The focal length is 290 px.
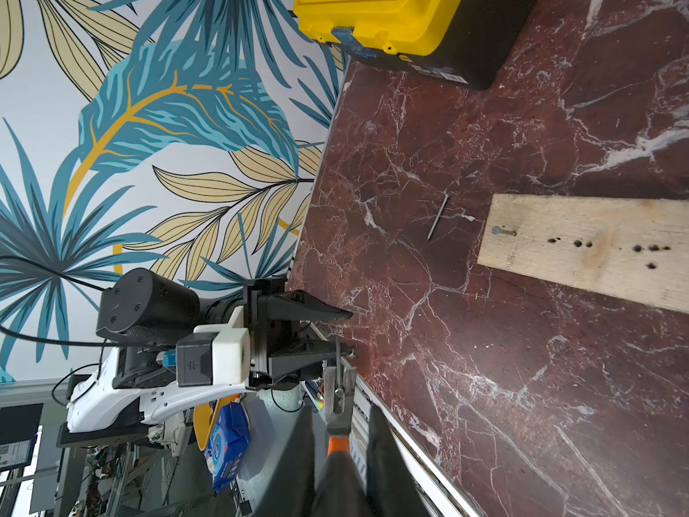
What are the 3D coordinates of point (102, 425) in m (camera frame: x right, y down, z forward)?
(-0.335, 0.215, 0.397)

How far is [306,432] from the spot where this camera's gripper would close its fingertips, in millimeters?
25

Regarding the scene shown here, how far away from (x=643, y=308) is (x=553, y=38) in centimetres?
29.7

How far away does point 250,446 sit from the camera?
80.0 cm

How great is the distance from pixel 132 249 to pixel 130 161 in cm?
17.3

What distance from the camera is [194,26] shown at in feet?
1.810

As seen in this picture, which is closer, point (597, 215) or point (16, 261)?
point (597, 215)

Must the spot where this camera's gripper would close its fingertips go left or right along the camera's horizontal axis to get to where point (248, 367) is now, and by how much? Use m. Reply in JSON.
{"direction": "left", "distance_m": 0.076}

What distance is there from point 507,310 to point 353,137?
17.46 inches

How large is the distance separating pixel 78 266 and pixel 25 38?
363 mm

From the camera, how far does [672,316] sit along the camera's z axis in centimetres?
25.5

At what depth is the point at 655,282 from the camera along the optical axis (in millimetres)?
236

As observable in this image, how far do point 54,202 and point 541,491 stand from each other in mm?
833

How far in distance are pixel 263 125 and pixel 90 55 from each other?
1.040ft

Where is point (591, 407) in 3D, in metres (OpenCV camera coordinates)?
(0.238, 0.134, 0.288)

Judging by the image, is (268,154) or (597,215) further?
(268,154)

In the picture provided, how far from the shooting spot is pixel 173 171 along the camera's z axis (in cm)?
61.1

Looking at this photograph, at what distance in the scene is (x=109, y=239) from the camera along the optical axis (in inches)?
23.13

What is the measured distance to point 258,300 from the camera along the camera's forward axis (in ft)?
0.907

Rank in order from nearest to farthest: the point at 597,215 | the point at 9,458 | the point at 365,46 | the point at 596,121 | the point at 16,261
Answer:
1. the point at 597,215
2. the point at 596,121
3. the point at 365,46
4. the point at 16,261
5. the point at 9,458

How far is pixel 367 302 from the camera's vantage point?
535 millimetres

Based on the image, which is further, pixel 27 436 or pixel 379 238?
pixel 27 436

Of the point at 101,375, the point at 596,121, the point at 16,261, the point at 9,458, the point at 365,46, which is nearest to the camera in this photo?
the point at 596,121

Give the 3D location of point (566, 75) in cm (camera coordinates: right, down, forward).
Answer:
(25.3, -19.4, 33.3)

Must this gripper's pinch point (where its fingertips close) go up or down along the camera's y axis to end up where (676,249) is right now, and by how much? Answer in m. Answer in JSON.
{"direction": "up", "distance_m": 0.056}

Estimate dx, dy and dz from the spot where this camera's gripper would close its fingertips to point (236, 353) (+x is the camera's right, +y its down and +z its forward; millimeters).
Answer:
(-74, 12, 107)

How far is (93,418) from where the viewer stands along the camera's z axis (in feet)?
1.248
